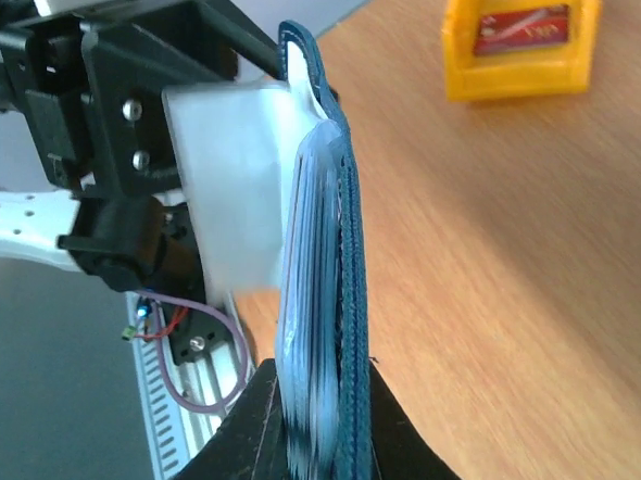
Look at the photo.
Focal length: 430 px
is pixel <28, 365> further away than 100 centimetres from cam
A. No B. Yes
A
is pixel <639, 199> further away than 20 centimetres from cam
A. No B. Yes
B
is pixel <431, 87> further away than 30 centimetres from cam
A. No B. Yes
B
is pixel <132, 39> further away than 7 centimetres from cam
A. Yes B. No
A
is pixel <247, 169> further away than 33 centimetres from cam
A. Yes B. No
B
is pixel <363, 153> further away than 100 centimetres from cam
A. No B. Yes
A
